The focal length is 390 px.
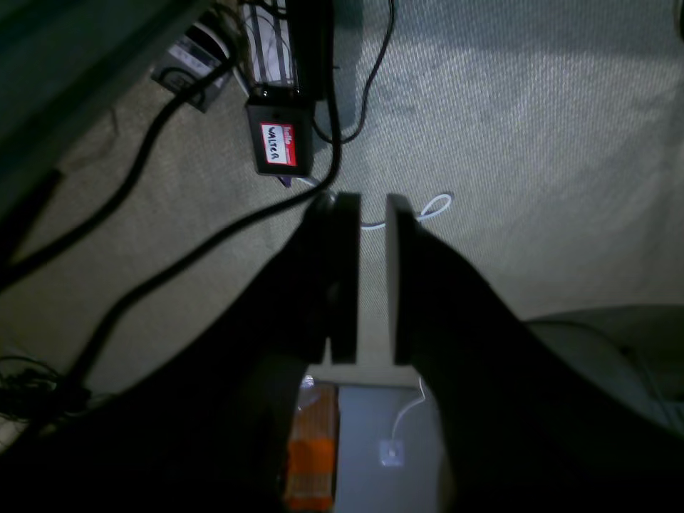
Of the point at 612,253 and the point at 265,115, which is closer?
the point at 265,115

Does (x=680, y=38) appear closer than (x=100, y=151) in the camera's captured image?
Yes

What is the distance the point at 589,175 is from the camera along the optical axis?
716mm

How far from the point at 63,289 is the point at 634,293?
1500mm

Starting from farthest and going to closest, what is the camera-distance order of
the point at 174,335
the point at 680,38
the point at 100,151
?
the point at 174,335 → the point at 100,151 → the point at 680,38

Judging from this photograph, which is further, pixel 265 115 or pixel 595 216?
pixel 595 216

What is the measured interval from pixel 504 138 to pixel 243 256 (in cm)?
61.9

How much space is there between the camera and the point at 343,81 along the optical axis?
0.621 metres

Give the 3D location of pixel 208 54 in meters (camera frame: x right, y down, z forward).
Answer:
(-0.189, -0.288, 0.569)

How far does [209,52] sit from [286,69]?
11.5 cm

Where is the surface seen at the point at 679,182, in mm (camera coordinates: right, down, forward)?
(659, -145, 716)

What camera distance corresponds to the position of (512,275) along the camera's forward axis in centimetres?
94.7

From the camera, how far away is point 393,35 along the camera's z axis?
56.5cm

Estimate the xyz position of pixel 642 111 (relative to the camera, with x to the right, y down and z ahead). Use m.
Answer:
(0.504, -0.243, 0.619)

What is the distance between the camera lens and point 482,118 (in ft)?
2.126

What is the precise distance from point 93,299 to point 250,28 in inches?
34.89

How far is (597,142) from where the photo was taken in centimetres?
66.7

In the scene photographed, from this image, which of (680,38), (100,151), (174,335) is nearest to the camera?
(680,38)

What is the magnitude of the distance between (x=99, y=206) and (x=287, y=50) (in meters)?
0.562

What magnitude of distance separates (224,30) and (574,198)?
693 millimetres

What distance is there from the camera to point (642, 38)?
542mm

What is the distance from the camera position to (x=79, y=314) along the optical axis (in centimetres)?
114.2

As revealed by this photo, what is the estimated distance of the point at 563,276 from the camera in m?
0.936
